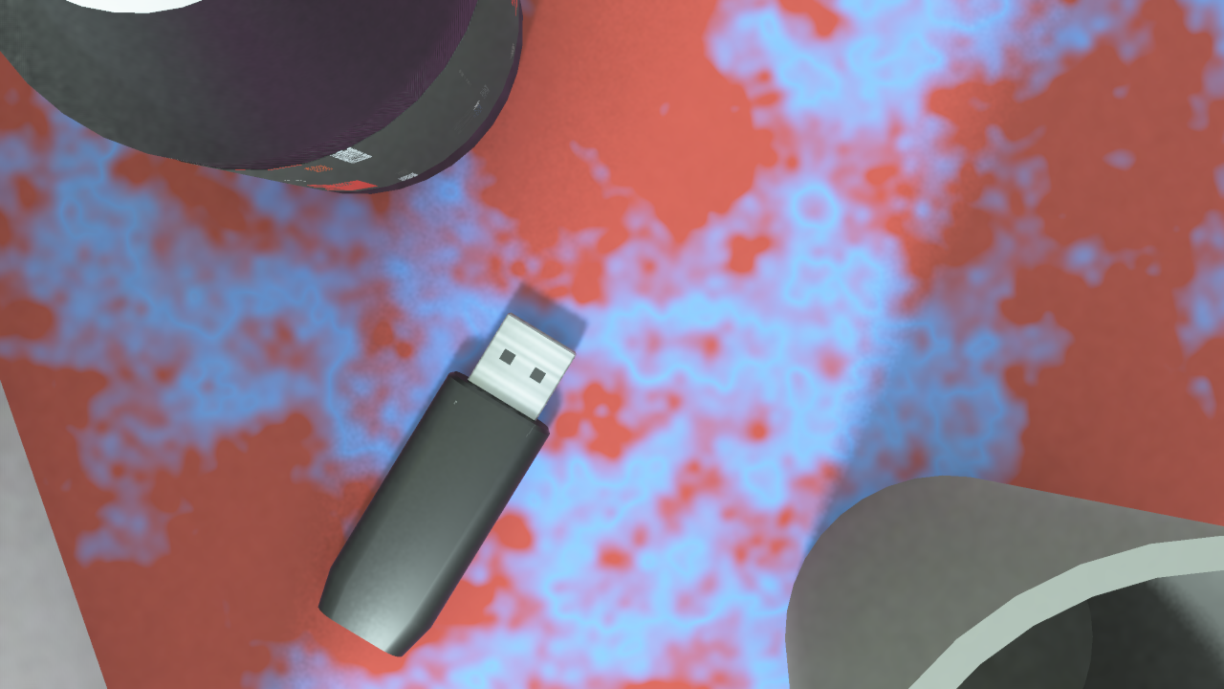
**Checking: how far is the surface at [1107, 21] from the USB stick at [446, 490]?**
12.3 cm

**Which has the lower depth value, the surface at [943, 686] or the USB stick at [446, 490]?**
the surface at [943, 686]

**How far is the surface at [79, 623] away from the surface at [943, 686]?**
15.6 cm

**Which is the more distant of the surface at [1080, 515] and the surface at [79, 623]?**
the surface at [79, 623]

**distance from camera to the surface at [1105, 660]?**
24.4 cm

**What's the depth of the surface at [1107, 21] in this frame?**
24.7 cm

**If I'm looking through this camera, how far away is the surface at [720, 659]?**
25.2 cm

